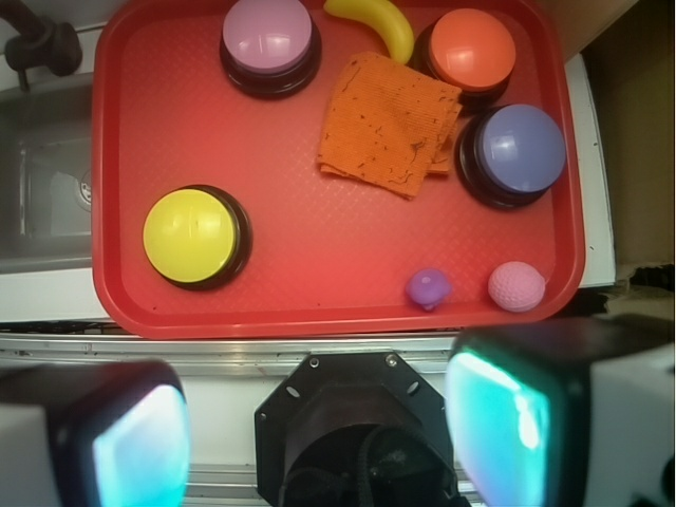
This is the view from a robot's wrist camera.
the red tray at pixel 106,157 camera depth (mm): 284
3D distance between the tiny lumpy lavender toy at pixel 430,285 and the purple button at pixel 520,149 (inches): 5.0
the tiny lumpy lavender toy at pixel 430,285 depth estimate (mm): 269
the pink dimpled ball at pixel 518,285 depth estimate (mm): 260
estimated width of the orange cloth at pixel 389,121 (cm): 9.8
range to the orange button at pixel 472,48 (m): 0.266
